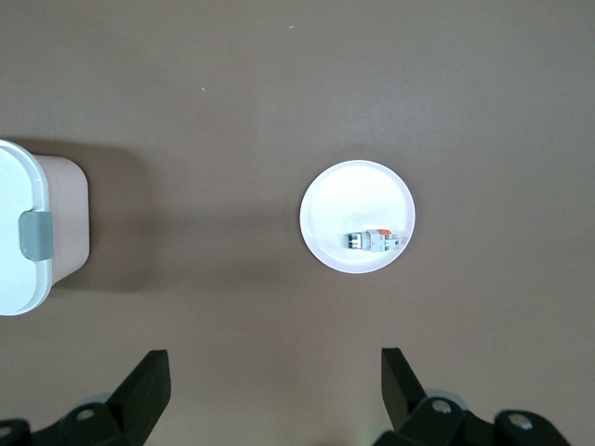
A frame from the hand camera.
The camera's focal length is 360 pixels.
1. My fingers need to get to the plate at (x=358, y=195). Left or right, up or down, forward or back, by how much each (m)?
0.110 metres to the right, 0.057 metres up, 0.426 metres forward.
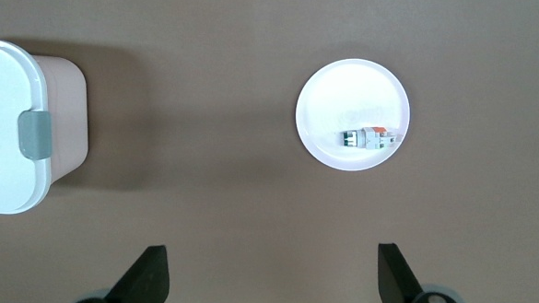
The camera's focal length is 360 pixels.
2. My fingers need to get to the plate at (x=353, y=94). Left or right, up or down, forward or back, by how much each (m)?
0.107 metres to the right, 0.054 metres up, 0.427 metres forward.
